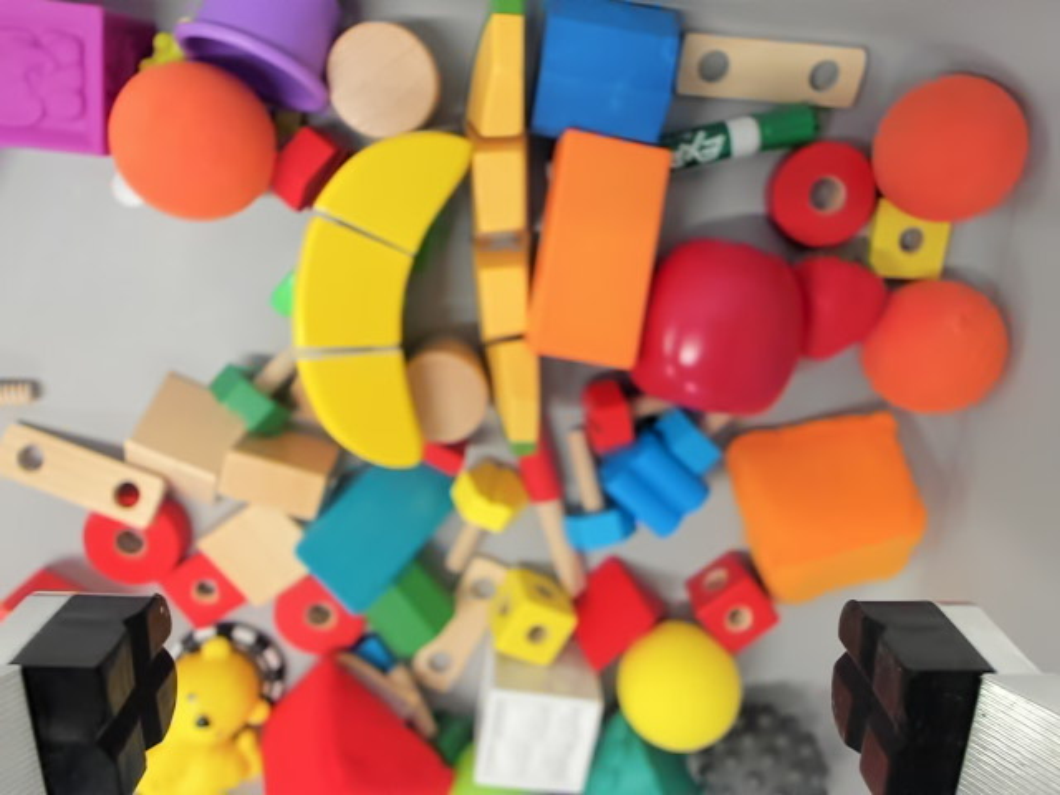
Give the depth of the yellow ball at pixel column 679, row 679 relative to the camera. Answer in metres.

0.409

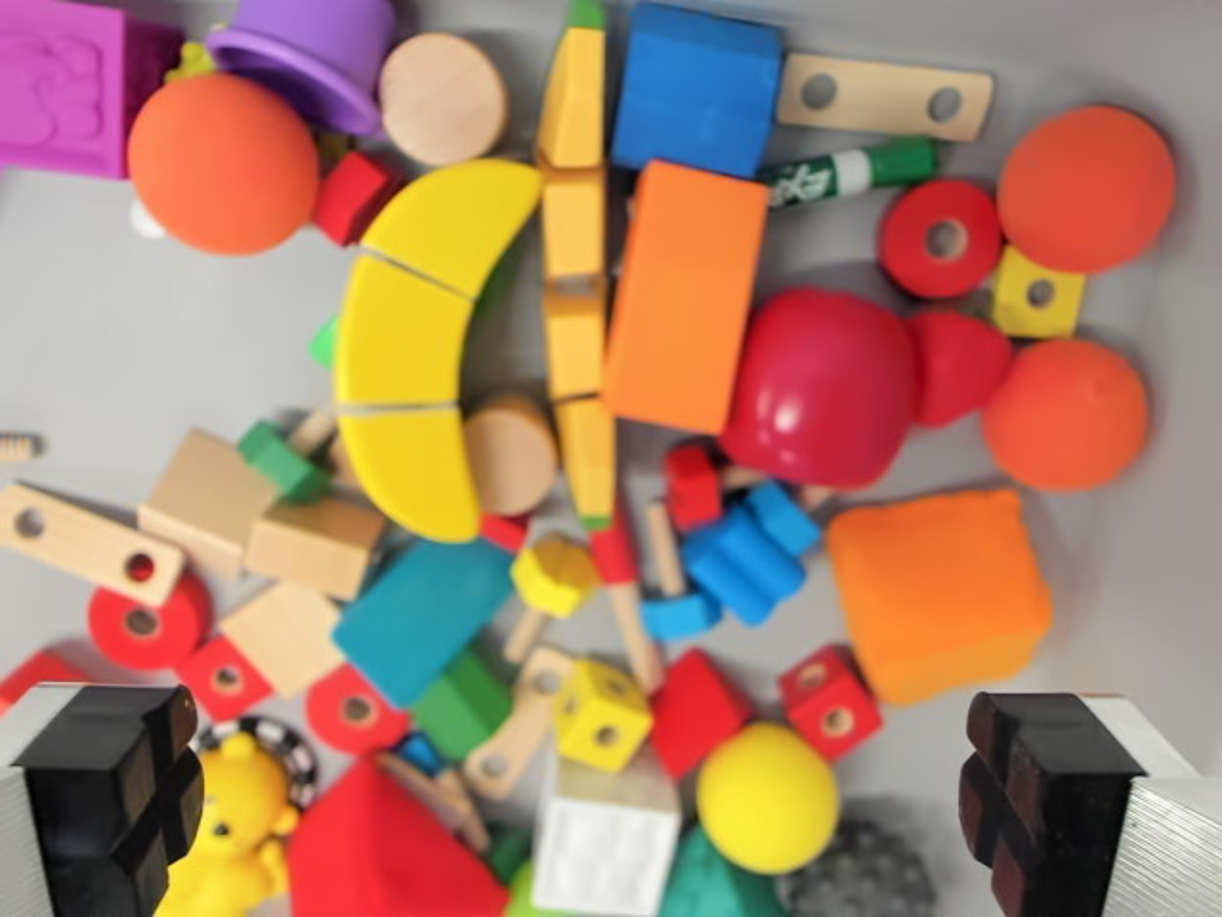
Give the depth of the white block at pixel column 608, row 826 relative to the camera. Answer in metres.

0.419

